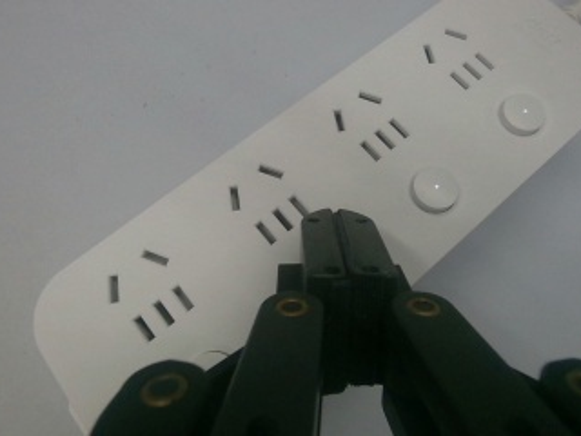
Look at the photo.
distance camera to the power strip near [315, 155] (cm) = 12
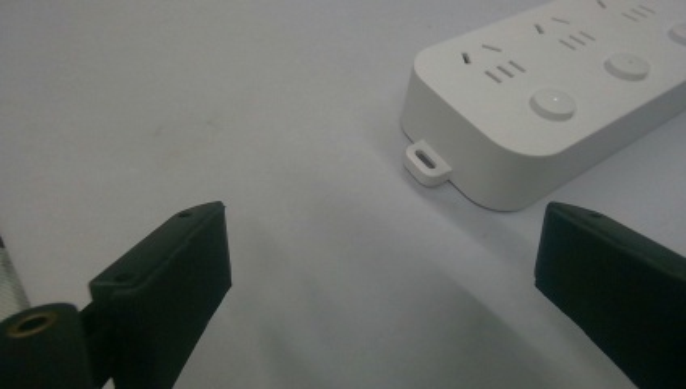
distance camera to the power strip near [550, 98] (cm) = 12
